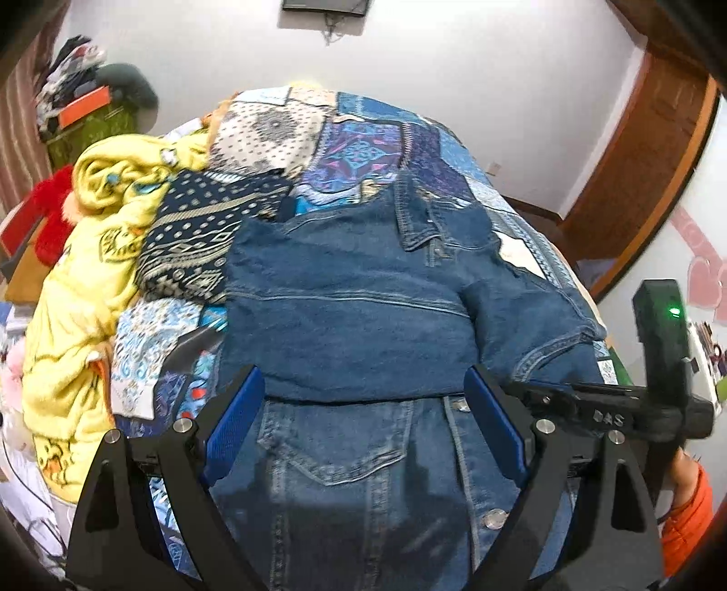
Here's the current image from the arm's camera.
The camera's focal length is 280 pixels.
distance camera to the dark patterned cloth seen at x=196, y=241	0.309m.
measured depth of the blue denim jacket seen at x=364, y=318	0.261m.
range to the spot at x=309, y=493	0.146m.
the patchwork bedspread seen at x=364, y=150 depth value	0.537m.
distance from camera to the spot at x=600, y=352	0.304m.
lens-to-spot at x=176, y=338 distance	0.261m.
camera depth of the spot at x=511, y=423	0.071m.
